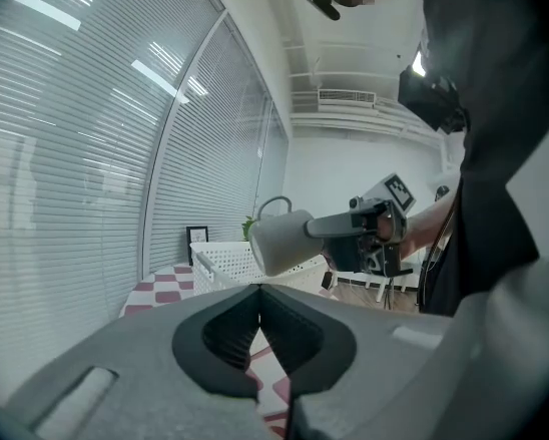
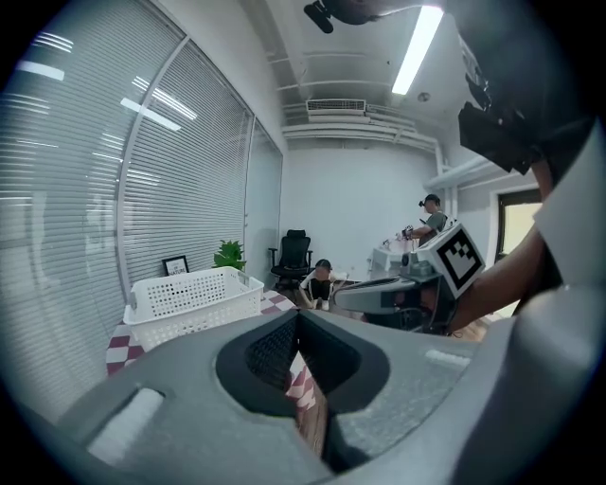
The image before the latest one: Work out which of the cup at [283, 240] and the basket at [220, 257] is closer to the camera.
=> cup
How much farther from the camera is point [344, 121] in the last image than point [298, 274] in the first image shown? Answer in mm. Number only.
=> 1569
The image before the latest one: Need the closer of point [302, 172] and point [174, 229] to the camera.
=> point [174, 229]
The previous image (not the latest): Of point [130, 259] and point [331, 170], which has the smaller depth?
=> point [130, 259]
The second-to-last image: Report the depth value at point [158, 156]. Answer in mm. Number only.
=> 486
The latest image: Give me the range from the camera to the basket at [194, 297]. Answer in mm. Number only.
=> 438
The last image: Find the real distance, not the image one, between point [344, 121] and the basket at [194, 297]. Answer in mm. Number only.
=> 2834
